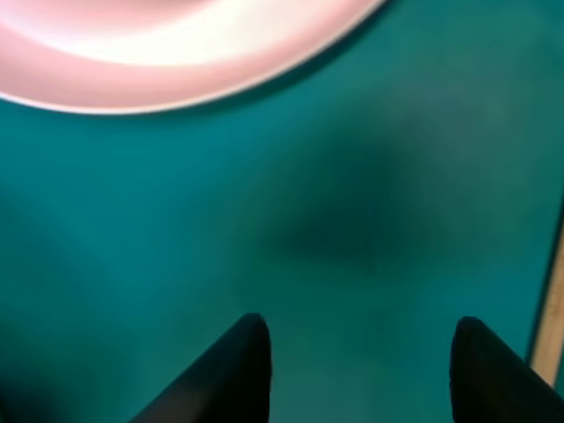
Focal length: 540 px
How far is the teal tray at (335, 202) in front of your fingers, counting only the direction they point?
5.8 centimetres
